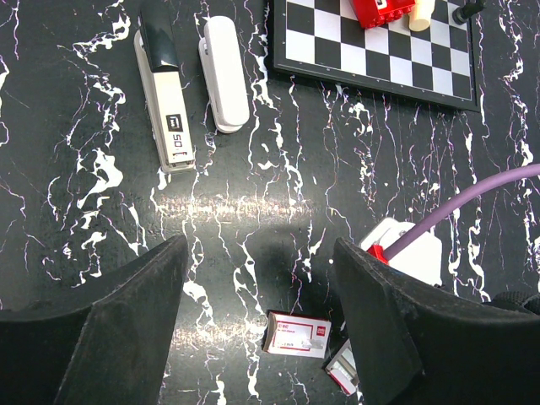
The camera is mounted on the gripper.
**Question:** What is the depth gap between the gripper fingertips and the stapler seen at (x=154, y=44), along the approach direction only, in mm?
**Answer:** Around 213 millimeters.

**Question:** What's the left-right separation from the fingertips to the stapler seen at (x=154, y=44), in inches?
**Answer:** Left by 3.7 inches.

